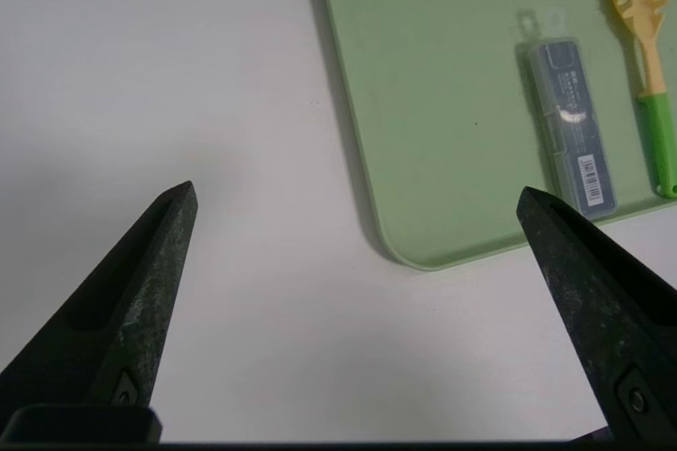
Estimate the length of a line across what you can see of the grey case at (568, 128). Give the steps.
Physical span ≈ 3.5 cm
Opposite edges: (548, 134), (597, 122)
Apparent span = √((597 - 548)² + (134 - 122)²) = 50 px
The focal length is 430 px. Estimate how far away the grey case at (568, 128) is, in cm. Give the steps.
Distance from the camera = focal length · physical span / apparent span = 430 · 3.5 / 50 = 30.1 cm
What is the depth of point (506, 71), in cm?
29.7
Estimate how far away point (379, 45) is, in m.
0.28
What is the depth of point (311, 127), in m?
0.27
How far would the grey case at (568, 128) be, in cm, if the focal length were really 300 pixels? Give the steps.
Distance from the camera = focal length · physical span / apparent span = 300 · 3.5 / 50 = 21.0 cm
